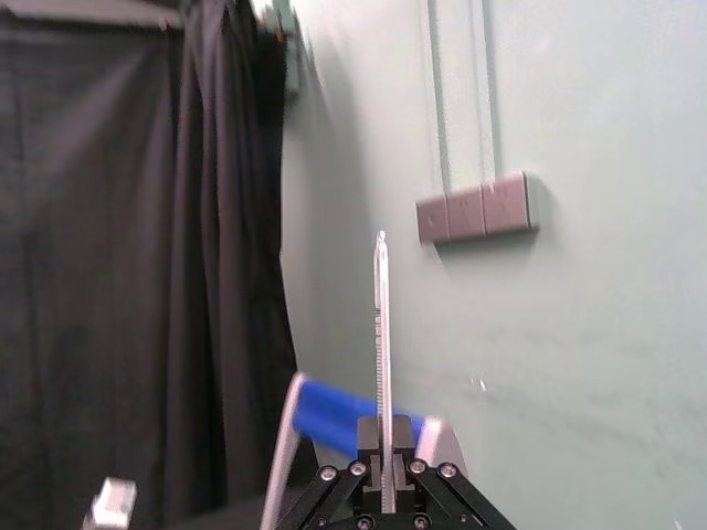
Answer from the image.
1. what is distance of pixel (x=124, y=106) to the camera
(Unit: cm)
119.0cm, roughly.
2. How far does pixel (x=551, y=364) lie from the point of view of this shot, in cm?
About 71.5cm from the camera.
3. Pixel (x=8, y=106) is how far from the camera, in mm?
It's about 1112mm away.
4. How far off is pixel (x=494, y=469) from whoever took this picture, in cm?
It's about 82.0cm away.
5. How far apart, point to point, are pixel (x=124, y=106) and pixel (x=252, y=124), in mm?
~384mm
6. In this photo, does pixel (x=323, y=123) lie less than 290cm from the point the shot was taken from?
Yes
